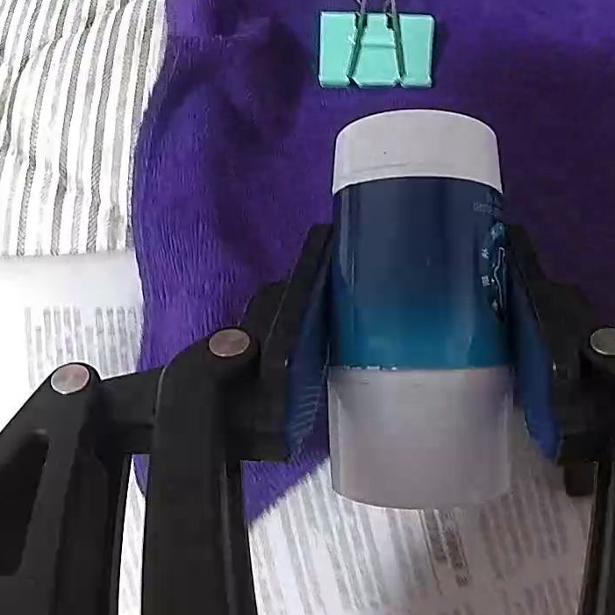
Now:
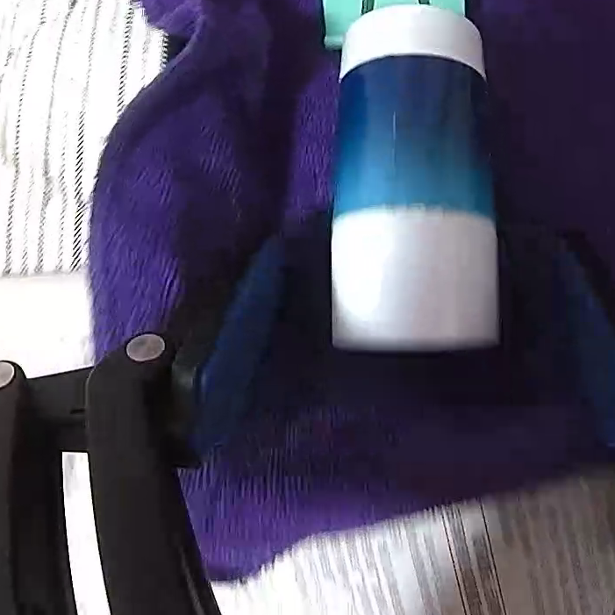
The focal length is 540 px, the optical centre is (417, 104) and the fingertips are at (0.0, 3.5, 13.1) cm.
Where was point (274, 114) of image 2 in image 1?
[280, 140]
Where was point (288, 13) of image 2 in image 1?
[290, 54]
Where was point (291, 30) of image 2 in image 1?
[293, 69]
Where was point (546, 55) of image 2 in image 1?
[494, 102]
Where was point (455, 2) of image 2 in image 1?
[424, 54]
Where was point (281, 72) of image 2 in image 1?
[285, 104]
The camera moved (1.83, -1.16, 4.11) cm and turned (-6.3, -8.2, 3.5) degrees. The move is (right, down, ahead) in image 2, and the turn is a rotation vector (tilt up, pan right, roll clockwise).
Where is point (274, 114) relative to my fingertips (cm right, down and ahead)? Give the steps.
Match in image 1: (280, 140)
Lens distortion: small
Without the rotation = (280, 140) rotated by (6.3, 8.2, -3.5) degrees = (361, 86)
Parallax in x = 361 - 274 = 87 px
Pixels from centre = 361 - 417 = -56 px
Depth = (focal length × move right - pixels from centre × move ahead) / parallax = (540 × 1.83 - (-56) × 4.11) / 87 = (988.2 - (-230.16)) / 87 = 1218.36 / 87 = 14.0 cm
Right of the camera = (x - centre x) × depth / focal length = (274 - 417) × 14.0 / 540 = -3.7 cm
Down from the camera = (y - centre y) × depth / focal length = (114 - 104) × 14.0 / 540 = 0.3 cm
From the fingertips = (right, down, depth) - fingertips = (-3.7, 0.3, 14.0) - (0.0, 3.5, 13.1) = (-3.7, -3.2, 0.9) cm
Between the fingers? no
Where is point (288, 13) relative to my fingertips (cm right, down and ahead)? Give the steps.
Match in image 1: (290, 54)
Lens distortion: small
Without the rotation = (290, 54) rotated by (6.3, 8.2, -3.5) degrees = (364, 1)
Parallax in x = 364 - 288 = 76 px
Pixels from centre = 364 - 417 = -53 px
Depth = (focal length × move right - pixels from centre × move ahead) / parallax = (540 × 1.83 - (-53) × 4.11) / 76 = (988.2 - (-217.83)) / 76 = 1206.03 / 76 = 15.9 cm
Right of the camera ≈ -3.9 cm
Down from the camera ≈ -2.8 cm
From the fingertips = (right, down, depth) - fingertips = (-3.9, -2.8, 15.9) - (0.0, 3.5, 13.1) = (-3.9, -6.3, 2.8) cm
Between the fingers? no
